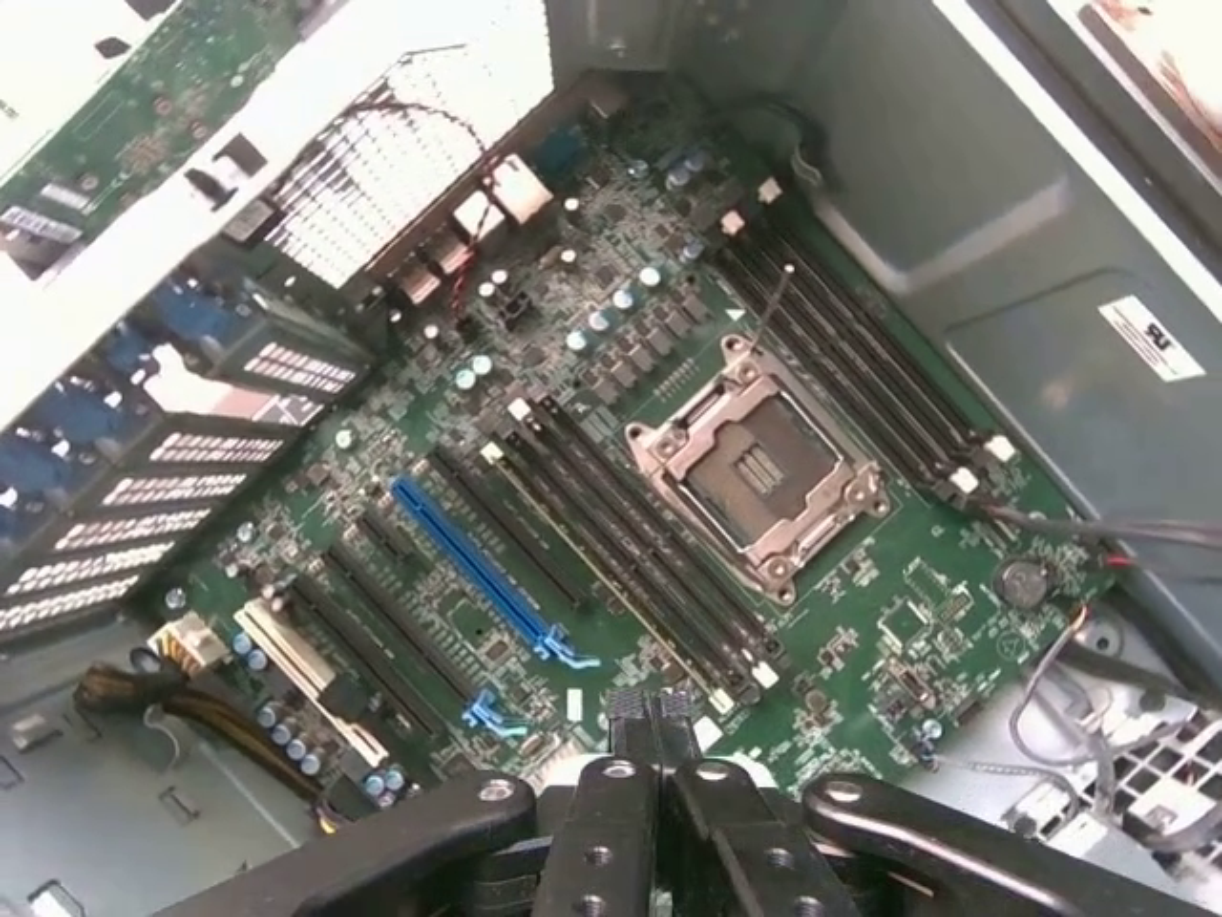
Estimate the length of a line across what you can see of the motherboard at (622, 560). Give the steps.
Physical size ≈ 28.4 cm
Edge pixels: (408, 775), (883, 300)
Apparent size = √((883 - 408)² + (775 - 300)²) = 672 px
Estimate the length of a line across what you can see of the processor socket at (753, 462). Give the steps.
Physical size ≈ 8.3 cm
Edge pixels: (694, 398), (827, 543)
Apparent size = √((827 - 694)² + (543 - 398)²) = 197 px
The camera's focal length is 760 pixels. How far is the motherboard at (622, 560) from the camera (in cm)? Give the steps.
Distance = focal length · physical size / apparent size = 760 · 28.4 / 672 = 32.1 cm
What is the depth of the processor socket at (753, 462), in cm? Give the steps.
Distance = focal length · physical size / apparent size = 760 · 8.3 / 197 = 32.0 cm
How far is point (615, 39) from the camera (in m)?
0.250
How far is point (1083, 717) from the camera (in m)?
0.343
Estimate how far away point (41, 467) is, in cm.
20.2
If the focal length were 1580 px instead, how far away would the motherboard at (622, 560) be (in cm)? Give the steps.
Distance = focal length · physical size / apparent size = 1580 · 28.4 / 672 = 66.8 cm
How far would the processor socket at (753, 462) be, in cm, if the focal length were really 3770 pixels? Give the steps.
Distance = focal length · physical size / apparent size = 3770 · 8.3 / 197 = 158.8 cm
